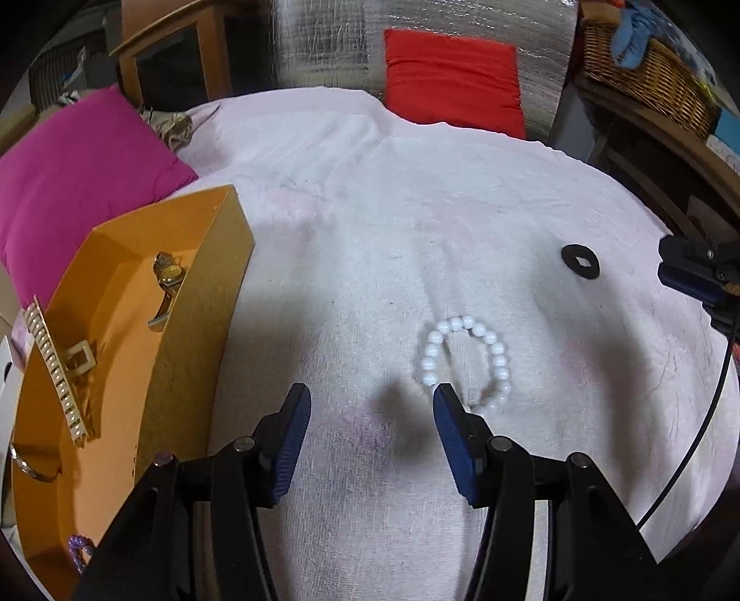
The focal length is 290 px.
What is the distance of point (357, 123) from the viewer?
16.22 inches

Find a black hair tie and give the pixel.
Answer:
[592,269]

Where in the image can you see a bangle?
(32, 471)

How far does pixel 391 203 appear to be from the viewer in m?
0.271

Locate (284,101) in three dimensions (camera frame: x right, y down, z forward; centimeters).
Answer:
(-17.3, -43.8, 43.4)

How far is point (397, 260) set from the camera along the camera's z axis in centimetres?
22.5

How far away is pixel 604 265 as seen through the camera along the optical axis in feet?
0.753

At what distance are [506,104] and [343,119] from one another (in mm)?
501

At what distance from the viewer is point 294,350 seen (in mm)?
178

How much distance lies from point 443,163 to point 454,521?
0.404 meters

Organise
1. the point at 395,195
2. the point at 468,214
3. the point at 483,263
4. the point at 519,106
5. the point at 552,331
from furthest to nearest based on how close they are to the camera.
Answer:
the point at 519,106 > the point at 395,195 > the point at 468,214 > the point at 483,263 > the point at 552,331

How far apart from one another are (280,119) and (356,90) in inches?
8.24

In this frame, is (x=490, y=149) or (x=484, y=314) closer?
(x=484, y=314)

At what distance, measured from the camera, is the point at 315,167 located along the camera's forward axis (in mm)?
339

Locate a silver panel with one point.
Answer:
[323, 41]

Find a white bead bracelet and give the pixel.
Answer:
[498,361]

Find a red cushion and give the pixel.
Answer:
(453,78)

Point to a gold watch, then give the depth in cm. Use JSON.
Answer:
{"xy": [167, 277], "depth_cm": 19.5}

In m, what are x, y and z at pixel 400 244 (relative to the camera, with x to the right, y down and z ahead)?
(0.026, -0.061, 0.235)

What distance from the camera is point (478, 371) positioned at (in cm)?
16.8

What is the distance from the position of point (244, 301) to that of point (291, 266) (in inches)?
1.91

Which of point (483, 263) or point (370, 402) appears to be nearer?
point (370, 402)

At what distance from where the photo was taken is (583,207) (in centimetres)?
30.3
